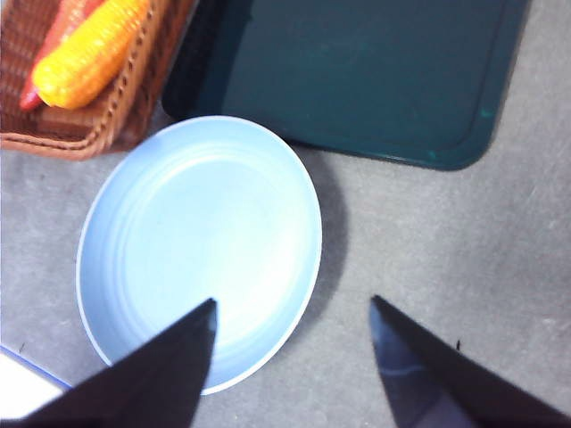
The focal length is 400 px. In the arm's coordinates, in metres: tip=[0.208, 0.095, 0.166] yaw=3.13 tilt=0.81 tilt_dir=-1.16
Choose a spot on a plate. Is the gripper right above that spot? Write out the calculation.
Plate: at (201, 242)
Going straight down, the gripper lands at: (384, 337)
Offset right in the image ≈ -0.134 m
Offset up in the image ≈ 0.070 m
Image right, in the arm's axes = (cos(yaw), sin(yaw)) = (cos(3.13), sin(3.13)) = (-1.000, 0.012)
Image up, in the arm's axes = (-sin(yaw), cos(yaw)) = (-0.012, -1.000)
Move = offset right × image right + offset up × image up = -0.134 × (-1.000, 0.012) + 0.070 × (-0.012, -1.000) = (0.133, -0.072) m
Goal = tip + move = (0.208, 0.095) + (0.133, -0.072) = (0.341, 0.023) m
Length of the move = √(0.133² + (-0.072)²) = 0.151 m
Lined up (within 0.02 m)? 0.151 ≥ 0.02, so no
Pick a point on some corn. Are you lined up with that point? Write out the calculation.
Corn: at (90, 49)
Going straight down, the gripper lands at: (384, 337)
Offset right in the image ≈ -0.216 m
Offset up in the image ≈ 0.229 m
Image right, in the arm's axes = (cos(yaw), sin(yaw)) = (cos(3.13), sin(3.13)) = (-1.000, 0.012)
Image up, in the arm's axes = (-sin(yaw), cos(yaw)) = (-0.012, -1.000)
Move = offset right × image right + offset up × image up = -0.216 × (-1.000, 0.012) + 0.229 × (-0.012, -1.000) = (0.213, -0.232) m
Goal = tip + move = (0.208, 0.095) + (0.213, -0.232) = (0.421, -0.137) m
Length of the move = √(0.213² + (-0.232)²) = 0.315 m
Lined up (within 0.02 m)? 0.315 ≥ 0.02, so no
